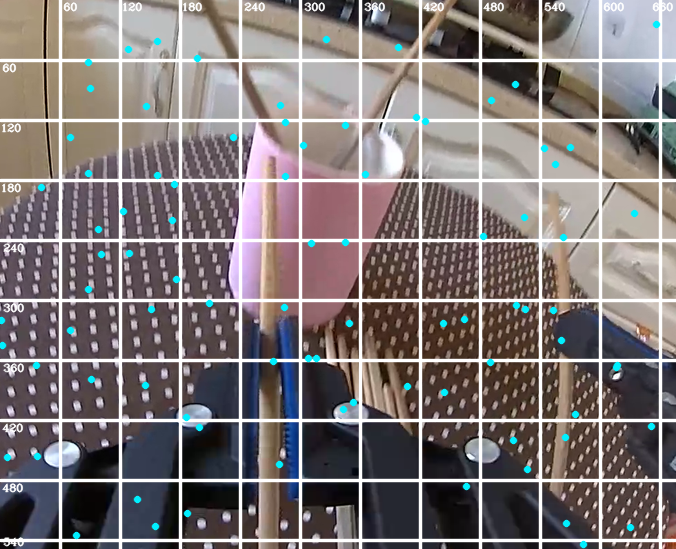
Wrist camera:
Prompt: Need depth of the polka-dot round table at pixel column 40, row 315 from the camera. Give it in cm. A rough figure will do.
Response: Somewhere near 20 cm.

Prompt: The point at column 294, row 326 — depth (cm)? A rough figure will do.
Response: About 12 cm from the camera.

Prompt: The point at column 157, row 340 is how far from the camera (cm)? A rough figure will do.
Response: Looks like 22 cm.

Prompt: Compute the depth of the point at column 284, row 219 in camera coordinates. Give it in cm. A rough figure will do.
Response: 21 cm, roughly.

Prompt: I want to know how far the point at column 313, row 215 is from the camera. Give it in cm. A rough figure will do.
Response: Approximately 20 cm.

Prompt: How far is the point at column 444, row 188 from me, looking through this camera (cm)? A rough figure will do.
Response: It's about 46 cm away.

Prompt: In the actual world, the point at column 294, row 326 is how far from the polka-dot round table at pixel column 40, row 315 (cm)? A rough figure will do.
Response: That's roughly 18 cm.

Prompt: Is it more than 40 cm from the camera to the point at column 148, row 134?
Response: Yes

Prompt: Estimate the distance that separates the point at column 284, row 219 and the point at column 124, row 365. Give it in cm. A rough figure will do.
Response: About 11 cm, straight-line.

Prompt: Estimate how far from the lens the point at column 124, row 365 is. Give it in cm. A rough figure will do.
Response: About 20 cm.

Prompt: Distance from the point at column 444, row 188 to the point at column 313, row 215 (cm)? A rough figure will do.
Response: They're about 30 cm apart.

